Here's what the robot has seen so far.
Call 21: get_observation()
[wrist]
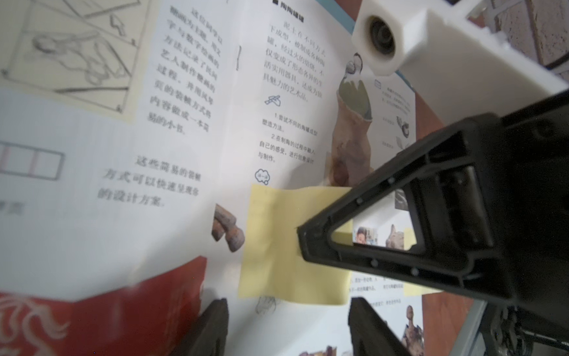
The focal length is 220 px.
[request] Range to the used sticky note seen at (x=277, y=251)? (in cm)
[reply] ~10.9 cm
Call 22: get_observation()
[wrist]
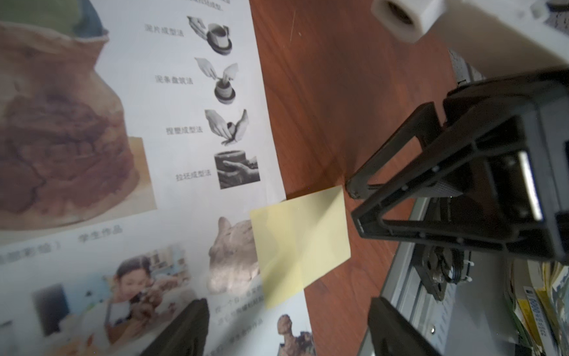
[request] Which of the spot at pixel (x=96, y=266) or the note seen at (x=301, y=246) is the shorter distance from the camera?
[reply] the spot at pixel (x=96, y=266)
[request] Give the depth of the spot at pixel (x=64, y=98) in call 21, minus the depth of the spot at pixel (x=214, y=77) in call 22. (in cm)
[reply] -3.3 cm
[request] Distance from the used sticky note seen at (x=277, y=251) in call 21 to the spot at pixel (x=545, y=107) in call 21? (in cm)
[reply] ~12.2 cm
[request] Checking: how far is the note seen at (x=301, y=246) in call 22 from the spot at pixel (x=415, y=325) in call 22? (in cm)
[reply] ~17.2 cm
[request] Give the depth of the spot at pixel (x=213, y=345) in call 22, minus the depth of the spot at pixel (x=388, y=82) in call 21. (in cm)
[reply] -8.4 cm
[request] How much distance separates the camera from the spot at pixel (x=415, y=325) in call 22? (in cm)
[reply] ~21.0 cm
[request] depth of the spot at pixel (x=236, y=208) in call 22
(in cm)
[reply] ~11.0 cm
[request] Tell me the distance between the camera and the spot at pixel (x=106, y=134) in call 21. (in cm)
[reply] ~7.9 cm
